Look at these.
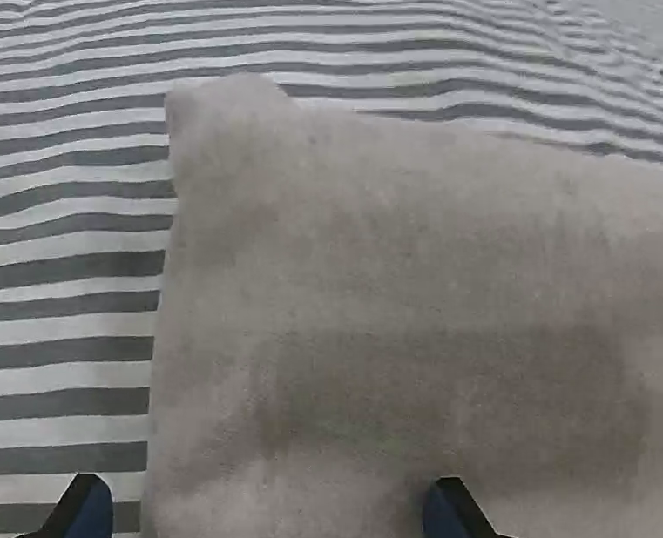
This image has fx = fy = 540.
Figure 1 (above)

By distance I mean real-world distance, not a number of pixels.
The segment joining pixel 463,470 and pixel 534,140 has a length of 18 cm.
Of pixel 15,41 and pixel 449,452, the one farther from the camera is pixel 15,41.
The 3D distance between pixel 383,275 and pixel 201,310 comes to 4 cm.
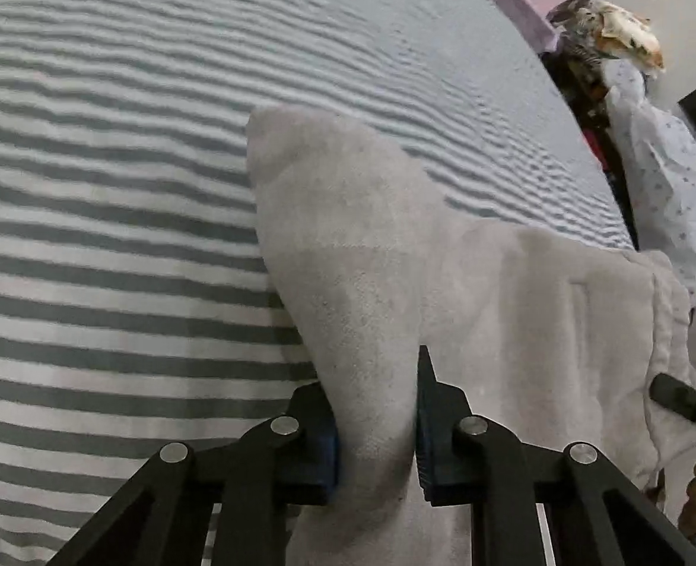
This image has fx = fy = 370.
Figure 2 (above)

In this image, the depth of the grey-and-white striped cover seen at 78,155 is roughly 14 cm.
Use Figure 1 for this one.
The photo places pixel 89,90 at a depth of 22 cm.
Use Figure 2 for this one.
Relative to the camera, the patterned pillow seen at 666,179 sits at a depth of 109 cm.
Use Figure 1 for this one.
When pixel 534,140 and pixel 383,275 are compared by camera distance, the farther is pixel 534,140.
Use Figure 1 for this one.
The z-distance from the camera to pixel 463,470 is 12 cm.
